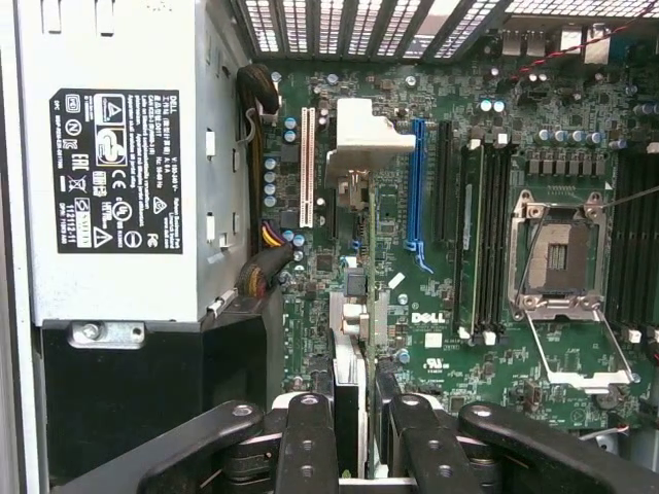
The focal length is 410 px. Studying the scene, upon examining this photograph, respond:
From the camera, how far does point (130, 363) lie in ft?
0.55

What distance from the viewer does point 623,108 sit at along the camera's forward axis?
1.017 feet

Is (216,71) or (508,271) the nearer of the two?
(216,71)

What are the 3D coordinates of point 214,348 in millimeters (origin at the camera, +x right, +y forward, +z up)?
(-49, 173, -41)

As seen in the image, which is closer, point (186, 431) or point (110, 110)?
point (186, 431)

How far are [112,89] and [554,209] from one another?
0.30m

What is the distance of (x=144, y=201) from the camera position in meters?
0.16

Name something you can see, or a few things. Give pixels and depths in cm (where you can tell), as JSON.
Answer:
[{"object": "green motherboard", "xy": [444, 340], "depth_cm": 32.2}, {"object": "gpu", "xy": [350, 340]}]

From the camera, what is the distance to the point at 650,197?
0.32 m

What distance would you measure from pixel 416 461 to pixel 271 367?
0.15 meters

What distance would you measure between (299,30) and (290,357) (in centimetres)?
23.2

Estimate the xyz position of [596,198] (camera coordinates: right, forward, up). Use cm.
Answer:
(21.1, 31.5, 4.2)

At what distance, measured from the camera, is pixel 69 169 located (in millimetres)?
159

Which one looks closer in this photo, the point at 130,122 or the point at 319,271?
the point at 130,122

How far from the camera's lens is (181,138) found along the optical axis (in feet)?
0.52

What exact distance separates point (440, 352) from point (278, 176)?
0.614 feet

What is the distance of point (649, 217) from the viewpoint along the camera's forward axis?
0.32 m

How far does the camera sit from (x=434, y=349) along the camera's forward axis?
0.32m
